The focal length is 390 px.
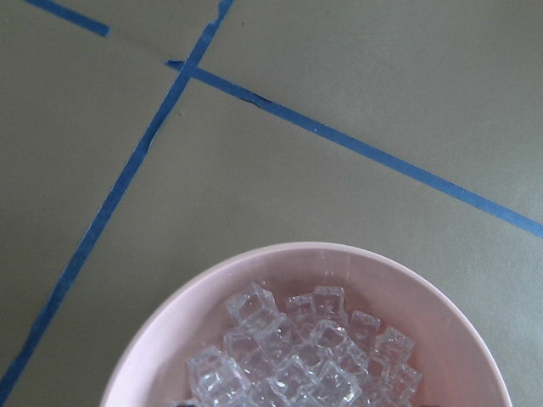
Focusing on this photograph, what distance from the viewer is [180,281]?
0.29 m

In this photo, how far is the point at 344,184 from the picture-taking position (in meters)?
0.31

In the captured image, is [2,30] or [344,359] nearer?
[344,359]

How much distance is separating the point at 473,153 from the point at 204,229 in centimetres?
22.7

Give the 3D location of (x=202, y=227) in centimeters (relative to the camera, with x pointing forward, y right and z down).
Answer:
(29.5, -5.3, 1.9)

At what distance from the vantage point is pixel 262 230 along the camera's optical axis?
11.73 inches

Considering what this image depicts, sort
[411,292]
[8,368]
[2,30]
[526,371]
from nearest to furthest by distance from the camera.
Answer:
[411,292] → [8,368] → [526,371] → [2,30]

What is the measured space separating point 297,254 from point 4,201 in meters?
0.23

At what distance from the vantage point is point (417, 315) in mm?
226

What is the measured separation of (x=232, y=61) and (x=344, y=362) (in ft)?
0.80

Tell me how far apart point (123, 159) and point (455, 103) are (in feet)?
0.90

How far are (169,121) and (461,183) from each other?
0.786ft

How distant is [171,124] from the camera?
30.8cm

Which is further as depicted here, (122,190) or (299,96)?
(299,96)

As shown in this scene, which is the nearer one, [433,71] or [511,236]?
[511,236]

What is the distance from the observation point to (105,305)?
11.00 inches

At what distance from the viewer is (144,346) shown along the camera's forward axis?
198mm

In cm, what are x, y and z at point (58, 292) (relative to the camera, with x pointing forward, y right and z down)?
(27.9, -15.3, 6.4)

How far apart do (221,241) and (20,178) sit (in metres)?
0.16

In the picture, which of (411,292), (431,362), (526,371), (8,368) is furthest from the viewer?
(526,371)

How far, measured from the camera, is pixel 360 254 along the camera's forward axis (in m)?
0.20

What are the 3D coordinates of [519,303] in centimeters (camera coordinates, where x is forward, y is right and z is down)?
(30.2, 19.1, 7.9)

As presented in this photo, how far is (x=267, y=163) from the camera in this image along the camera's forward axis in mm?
308
